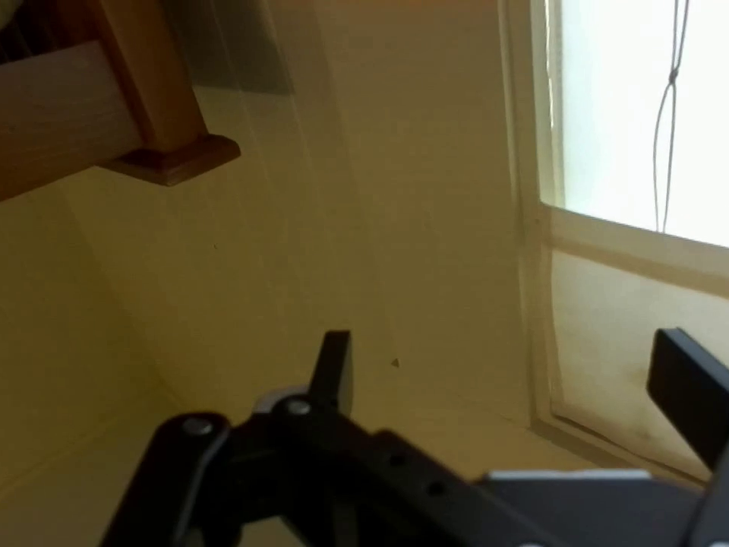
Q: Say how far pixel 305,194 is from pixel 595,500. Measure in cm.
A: Roughly 46.7 cm.
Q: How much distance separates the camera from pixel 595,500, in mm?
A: Roughly 87 mm.
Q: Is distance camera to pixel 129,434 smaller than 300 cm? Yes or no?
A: Yes.
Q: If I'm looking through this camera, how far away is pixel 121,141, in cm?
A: Roughly 40.6 cm.
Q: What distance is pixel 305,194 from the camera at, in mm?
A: Roughly 532 mm.
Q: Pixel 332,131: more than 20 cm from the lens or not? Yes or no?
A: Yes.
